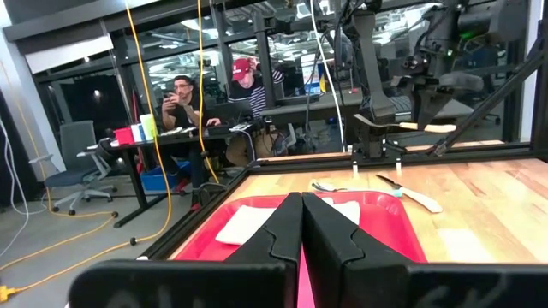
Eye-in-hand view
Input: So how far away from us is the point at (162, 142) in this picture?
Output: 262.4 cm.
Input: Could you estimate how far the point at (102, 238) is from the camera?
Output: 284.1 cm.
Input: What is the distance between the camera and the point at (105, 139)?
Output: 291.3 cm.
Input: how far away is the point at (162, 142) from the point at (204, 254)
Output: 239.6 cm.
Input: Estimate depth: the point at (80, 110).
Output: 446.4 cm.
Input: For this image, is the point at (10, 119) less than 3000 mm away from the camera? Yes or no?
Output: No.
